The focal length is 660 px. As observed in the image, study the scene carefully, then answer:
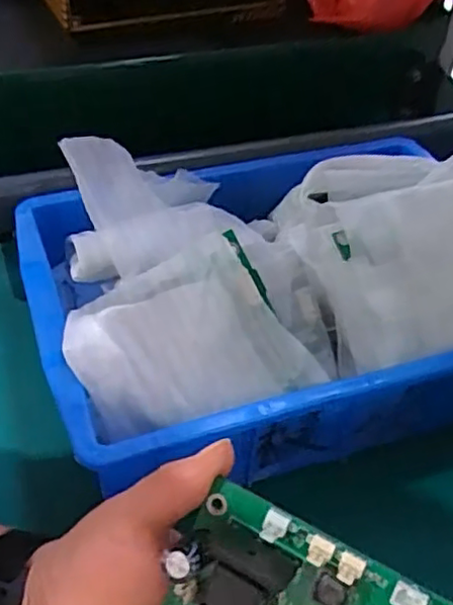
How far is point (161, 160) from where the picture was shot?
444 millimetres

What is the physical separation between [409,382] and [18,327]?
0.265 m

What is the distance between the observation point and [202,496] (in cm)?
24.2

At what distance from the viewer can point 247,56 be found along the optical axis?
0.494 m

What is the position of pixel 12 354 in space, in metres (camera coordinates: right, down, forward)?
(-0.145, 0.035, 0.440)

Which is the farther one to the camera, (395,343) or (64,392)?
(395,343)

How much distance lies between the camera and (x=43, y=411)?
40.0 centimetres

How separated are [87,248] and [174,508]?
0.167m

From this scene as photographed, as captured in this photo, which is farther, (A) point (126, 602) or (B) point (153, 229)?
(B) point (153, 229)

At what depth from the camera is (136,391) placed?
0.313 metres

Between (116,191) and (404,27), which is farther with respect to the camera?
(404,27)

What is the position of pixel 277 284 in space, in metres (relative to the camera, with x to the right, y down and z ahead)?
(0.027, -0.009, 0.356)

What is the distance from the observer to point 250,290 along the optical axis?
0.329 metres

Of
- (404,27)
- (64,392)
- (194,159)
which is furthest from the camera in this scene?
(404,27)

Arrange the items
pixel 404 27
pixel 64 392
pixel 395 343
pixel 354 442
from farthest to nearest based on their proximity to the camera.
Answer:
1. pixel 404 27
2. pixel 354 442
3. pixel 395 343
4. pixel 64 392

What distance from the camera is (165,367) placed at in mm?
317

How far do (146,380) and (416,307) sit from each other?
0.470ft

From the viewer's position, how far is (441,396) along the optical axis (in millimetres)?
376

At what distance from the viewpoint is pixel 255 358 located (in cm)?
32.4

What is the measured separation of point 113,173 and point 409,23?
31.2cm

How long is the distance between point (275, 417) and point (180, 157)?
0.208 m

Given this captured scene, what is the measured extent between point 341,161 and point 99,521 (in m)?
0.251

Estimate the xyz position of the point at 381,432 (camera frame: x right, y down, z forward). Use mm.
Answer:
(91, 76, 390)
